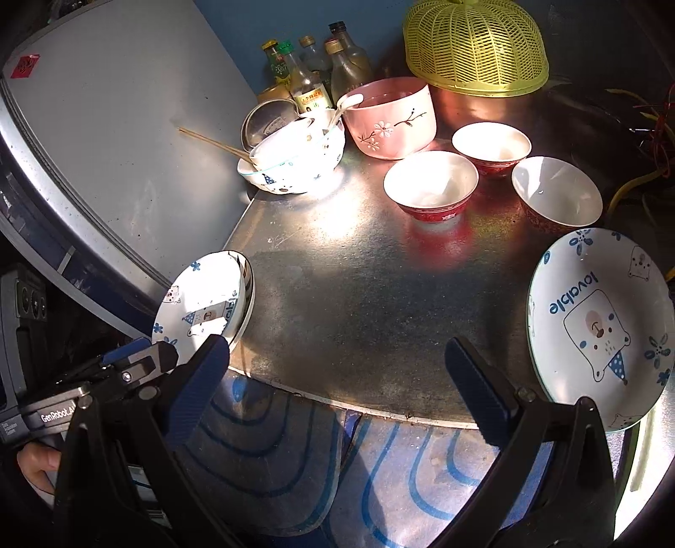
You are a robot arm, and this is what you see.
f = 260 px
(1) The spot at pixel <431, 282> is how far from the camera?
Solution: It's about 24.5 cm away.
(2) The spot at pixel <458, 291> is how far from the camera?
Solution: It's about 22.7 cm away.
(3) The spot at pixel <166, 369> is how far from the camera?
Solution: It's about 12.1 cm away.
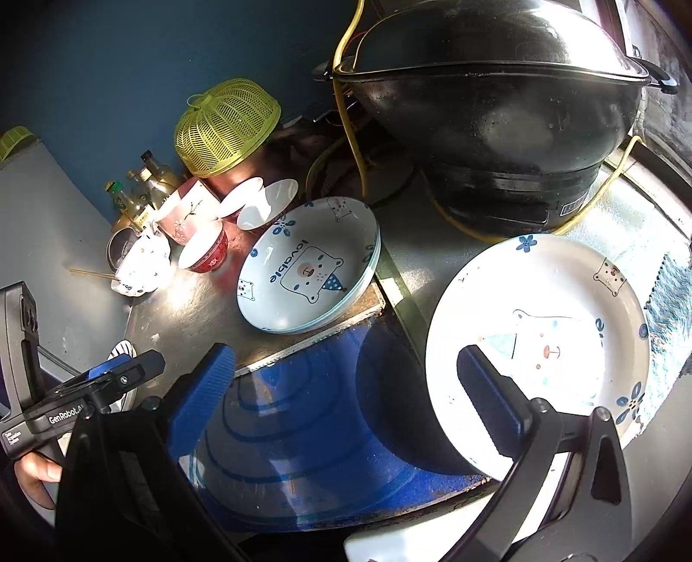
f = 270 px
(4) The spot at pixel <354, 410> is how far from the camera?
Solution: It's about 21.3 cm away.
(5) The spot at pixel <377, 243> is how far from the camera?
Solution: It's about 24.6 cm away.
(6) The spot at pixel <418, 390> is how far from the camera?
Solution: It's about 20.2 cm away.
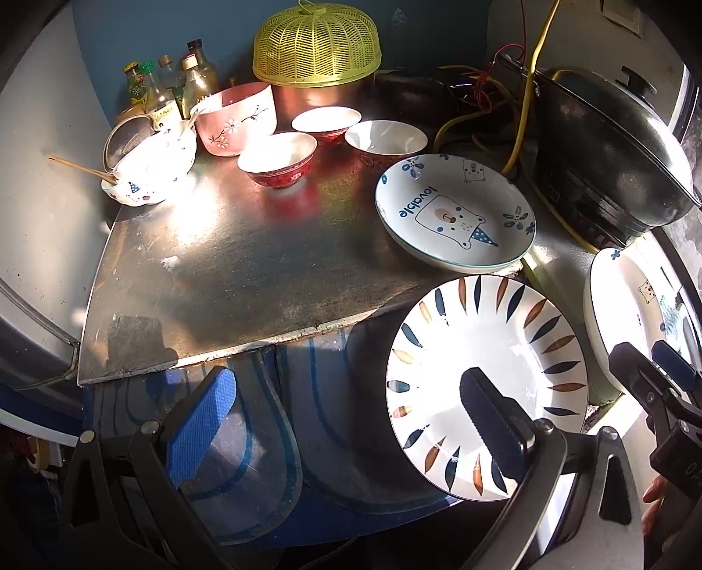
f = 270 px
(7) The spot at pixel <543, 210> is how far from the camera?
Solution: It's about 29.1 cm away.
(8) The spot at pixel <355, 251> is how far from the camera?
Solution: It's about 28.2 cm away.
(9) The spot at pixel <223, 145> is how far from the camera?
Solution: It's about 37.1 cm away.
